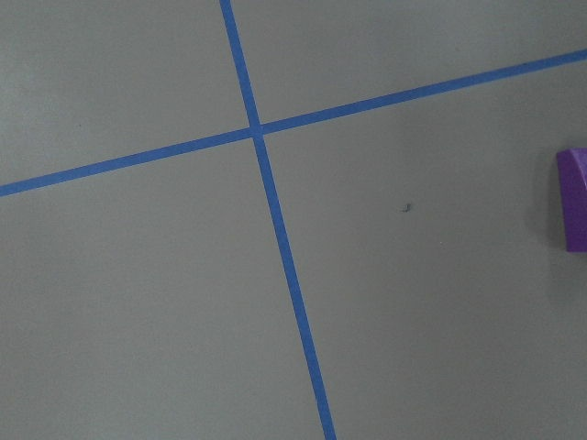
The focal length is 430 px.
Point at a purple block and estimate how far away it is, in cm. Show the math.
Position in the image: (571, 159)
Opposite edges: (571, 148), (571, 251)
Size in the image = 251 - 148 = 103 px
Physical size ≈ 9.4 cm
Distance = focal length × physical size / size in the image = 430 × 9.4 / 103 = 39.2 cm
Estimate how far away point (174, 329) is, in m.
0.391
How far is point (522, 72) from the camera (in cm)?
41.1
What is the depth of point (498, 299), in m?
0.399
